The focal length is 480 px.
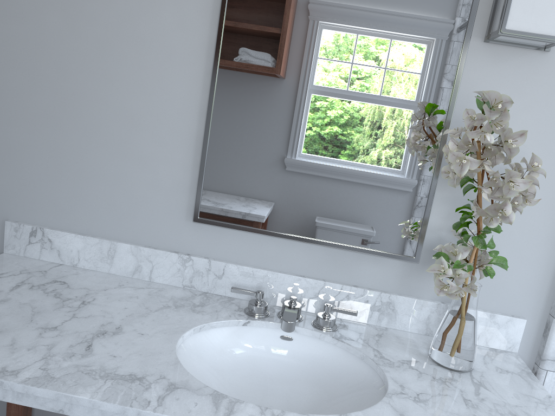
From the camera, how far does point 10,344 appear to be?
3.50ft

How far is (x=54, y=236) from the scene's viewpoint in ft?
5.07

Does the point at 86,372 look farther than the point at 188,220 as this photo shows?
No

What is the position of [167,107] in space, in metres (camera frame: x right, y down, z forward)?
(-0.33, -0.30, 1.45)

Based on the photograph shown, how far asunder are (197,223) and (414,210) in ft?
2.17

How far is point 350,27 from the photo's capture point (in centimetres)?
133

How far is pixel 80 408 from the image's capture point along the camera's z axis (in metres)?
0.94

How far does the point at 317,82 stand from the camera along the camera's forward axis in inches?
53.7

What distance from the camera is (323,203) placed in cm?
143

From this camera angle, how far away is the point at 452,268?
1.18 metres

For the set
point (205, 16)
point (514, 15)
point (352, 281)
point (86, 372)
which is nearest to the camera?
point (86, 372)

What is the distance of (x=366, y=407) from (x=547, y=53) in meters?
1.05

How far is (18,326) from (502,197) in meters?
1.17

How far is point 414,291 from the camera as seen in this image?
1473 millimetres

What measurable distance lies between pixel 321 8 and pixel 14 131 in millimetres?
1019

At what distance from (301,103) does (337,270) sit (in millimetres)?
518

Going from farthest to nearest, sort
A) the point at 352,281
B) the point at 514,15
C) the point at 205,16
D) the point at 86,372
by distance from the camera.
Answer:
1. the point at 352,281
2. the point at 205,16
3. the point at 514,15
4. the point at 86,372

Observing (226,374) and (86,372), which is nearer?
(86,372)

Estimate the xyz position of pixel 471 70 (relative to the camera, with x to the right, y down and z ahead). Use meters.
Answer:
(0.54, -0.38, 1.34)

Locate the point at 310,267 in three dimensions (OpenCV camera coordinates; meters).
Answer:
(0.10, 0.18, 1.49)

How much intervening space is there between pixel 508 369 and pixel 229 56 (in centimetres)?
118

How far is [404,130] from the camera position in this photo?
4.48 ft
